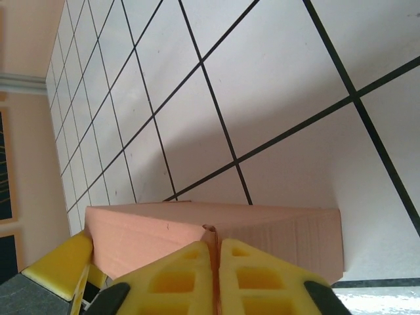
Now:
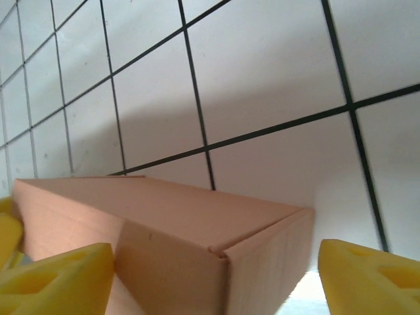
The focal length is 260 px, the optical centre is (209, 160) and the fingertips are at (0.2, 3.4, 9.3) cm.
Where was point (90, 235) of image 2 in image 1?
[131, 236]
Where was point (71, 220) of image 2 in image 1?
[120, 228]
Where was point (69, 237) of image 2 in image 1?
[120, 242]
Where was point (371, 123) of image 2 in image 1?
[375, 107]
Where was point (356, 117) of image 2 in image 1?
[363, 104]
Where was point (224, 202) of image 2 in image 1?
[251, 209]
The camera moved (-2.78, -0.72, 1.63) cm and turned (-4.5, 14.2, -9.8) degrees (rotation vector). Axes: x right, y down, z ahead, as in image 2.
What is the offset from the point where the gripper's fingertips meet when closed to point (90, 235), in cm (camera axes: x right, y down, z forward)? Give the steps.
Match in image 1: (131, 236)
Lens distortion: small
Corrected for the turn = (131, 236) rotated by (4.5, -14.2, 9.8) degrees = (44, 200)
Disparity in x = 44 - 90 = -46 px
Pixels from centre = 44 - 209 = -165 px
Depth = (focal length * move right - pixels from centre * move ahead) / disparity = (260 * (-2.78) - (-165) * 1.63) / (-46) = (-722.8 - (-268.95)) / (-46) = -453.85 / (-46) = 9.9 cm
Right of the camera = (x - centre x) * depth / focal length = (90 - 209) * 9.9 / 260 = -4.5 cm
Down from the camera = (y - centre y) * depth / focal length = (235 - 160) * 9.9 / 260 = 2.9 cm
From the fingertips = (right, down, depth) - fingertips = (-4.5, 2.9, 9.9) - (0.2, 3.4, 9.3) = (-4.7, -0.5, 0.6) cm
Would the fingertips close on that exact spot? maybe
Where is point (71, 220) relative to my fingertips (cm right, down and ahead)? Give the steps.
Match in image 1: (120, 228)
Lens distortion: small
Corrected for the turn = (120, 228) rotated by (4.5, -14.2, 9.8) degrees = (32, 190)
Disparity in x = 32 - 71 = -39 px
Pixels from centre = 32 - 209 = -177 px
Depth = (focal length * move right - pixels from centre * move ahead) / disparity = (260 * (-2.78) - (-177) * 1.63) / (-39) = (-722.8 - (-288.51)) / (-39) = -434.29 / (-39) = 11.1 cm
Right of the camera = (x - centre x) * depth / focal length = (71 - 209) * 11.1 / 260 = -5.9 cm
Down from the camera = (y - centre y) * depth / focal length = (220 - 160) * 11.1 / 260 = 2.6 cm
From the fingertips = (right, down, depth) - fingertips = (-5.9, 2.6, 11.1) - (0.2, 3.4, 9.3) = (-6.1, -0.8, 1.8) cm
Would the fingertips close on that exact spot? no
